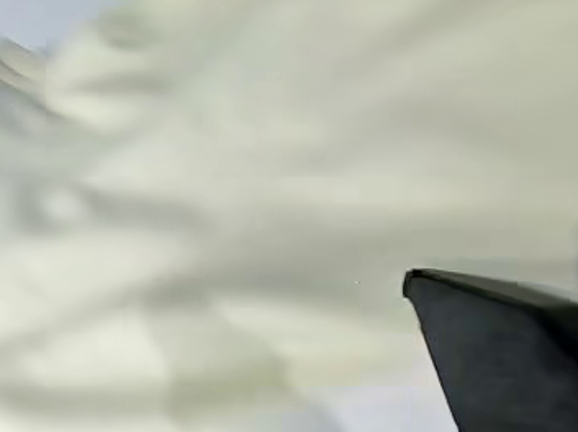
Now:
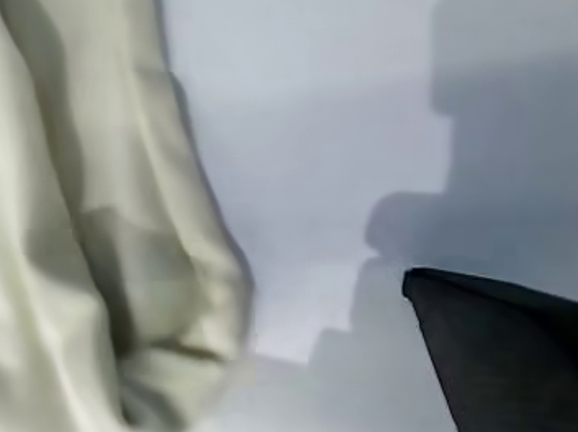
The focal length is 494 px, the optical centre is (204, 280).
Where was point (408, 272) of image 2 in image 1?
on the gripper
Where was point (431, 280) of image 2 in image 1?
on the gripper
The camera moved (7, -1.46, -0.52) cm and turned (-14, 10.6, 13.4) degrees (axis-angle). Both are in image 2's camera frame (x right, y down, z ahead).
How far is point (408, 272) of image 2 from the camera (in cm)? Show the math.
Match in image 1: it moves with the camera, so can't triangulate
Estimated depth ≈ 9.4 cm
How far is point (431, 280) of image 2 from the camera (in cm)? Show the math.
Match in image 1: it moves with the camera, so can't triangulate
Estimated depth ≈ 9.1 cm
